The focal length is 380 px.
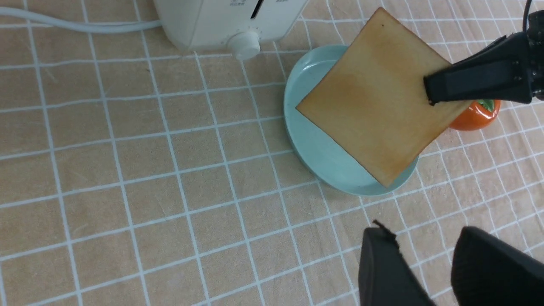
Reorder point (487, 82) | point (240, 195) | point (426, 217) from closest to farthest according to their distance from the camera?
point (487, 82) → point (240, 195) → point (426, 217)

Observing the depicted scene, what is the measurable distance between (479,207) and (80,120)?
499 mm

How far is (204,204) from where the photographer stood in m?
0.362

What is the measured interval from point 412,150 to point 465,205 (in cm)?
22.5

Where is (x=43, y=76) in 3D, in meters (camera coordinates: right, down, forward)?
(-0.197, -0.069, 0.329)

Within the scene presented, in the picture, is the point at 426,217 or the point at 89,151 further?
the point at 426,217

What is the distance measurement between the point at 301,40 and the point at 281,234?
0.802 feet

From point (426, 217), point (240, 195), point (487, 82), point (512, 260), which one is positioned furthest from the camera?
point (426, 217)

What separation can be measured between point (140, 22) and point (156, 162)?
0.465 feet

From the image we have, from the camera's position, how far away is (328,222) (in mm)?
421

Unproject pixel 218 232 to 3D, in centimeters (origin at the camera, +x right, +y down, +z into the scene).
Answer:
(-5.3, 7.0, 36.1)

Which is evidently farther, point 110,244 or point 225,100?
point 225,100

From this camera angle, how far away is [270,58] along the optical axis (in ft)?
1.469

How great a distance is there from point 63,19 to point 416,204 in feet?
1.414

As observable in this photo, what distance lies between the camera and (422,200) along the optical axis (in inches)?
19.13

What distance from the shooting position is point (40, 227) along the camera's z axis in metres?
0.298

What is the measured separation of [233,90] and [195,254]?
17.5 cm

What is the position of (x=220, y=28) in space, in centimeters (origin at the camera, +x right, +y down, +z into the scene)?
(-4.9, -11.6, 34.5)

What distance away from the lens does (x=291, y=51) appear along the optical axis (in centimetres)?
46.7

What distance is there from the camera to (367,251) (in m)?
0.102

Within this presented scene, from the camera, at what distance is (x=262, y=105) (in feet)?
1.389

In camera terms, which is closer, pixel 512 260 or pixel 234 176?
pixel 512 260

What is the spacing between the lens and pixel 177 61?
1.287 feet
